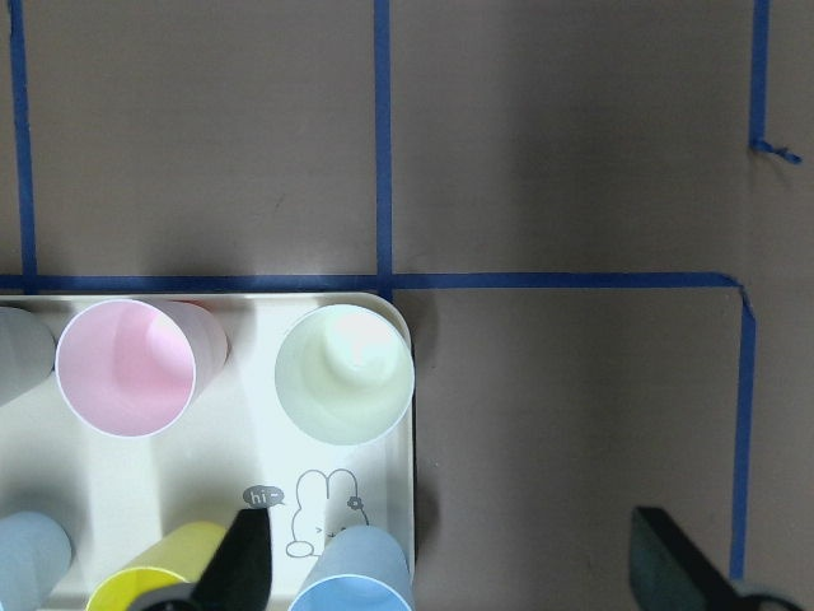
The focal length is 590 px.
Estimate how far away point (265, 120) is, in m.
0.38
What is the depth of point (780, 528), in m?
0.40
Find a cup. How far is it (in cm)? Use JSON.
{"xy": [136, 362], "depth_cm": 37.0}
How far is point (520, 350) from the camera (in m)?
0.39
